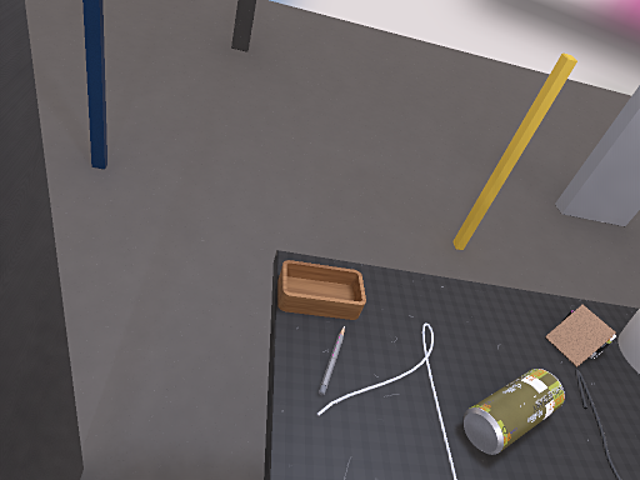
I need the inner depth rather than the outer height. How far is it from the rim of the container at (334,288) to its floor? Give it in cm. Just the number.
3
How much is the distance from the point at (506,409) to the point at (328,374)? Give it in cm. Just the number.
20
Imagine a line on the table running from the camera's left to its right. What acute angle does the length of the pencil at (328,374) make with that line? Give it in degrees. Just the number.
73
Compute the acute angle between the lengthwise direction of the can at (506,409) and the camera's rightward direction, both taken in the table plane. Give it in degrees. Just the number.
34
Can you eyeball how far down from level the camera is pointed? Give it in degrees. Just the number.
39
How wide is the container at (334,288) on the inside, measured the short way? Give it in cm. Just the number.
5
